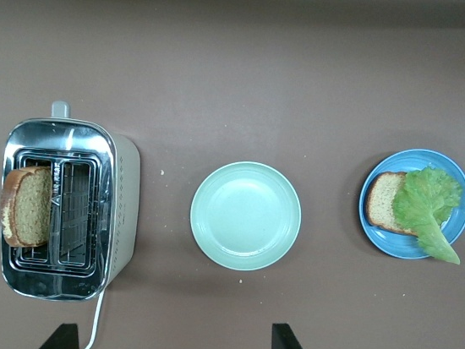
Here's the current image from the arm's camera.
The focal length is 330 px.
Query: Seen through the back of a slide of this image, which side holds the bread slice at (26,194), right or left?
Options: right | left
Result: right
Query: Want the bread slice at (26,194) closer to the image centre? Push it from which side, right or left?
Options: left | right
Result: left
